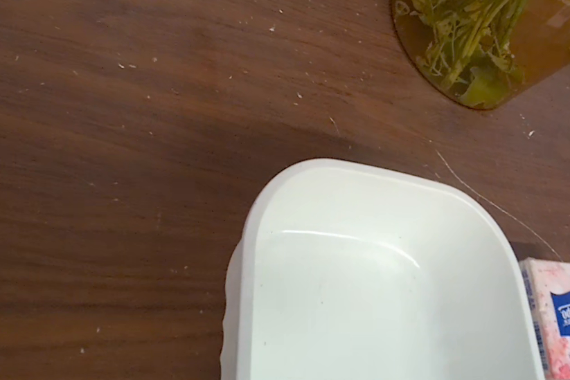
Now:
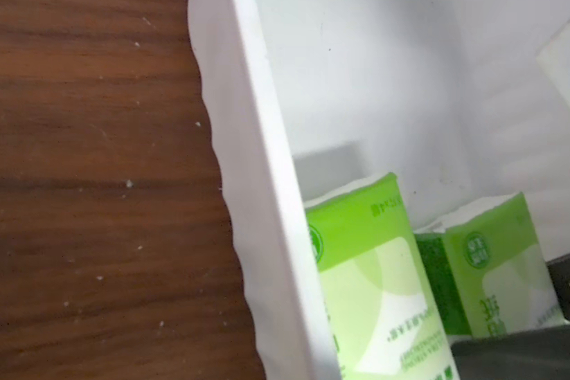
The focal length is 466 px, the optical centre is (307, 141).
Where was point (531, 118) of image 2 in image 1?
[488, 378]
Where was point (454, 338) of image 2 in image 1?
out of view
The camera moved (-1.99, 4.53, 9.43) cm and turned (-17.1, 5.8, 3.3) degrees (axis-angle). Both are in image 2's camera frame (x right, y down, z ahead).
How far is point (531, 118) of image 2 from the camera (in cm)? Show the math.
Match in image 1: (488, 378)
Lens distortion: small, but non-square pixels can throw off triangulation
Estimated depth ≈ 20.6 cm
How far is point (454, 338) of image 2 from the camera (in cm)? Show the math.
Match in image 1: out of view, so can't triangulate
Estimated depth ≈ 16.2 cm
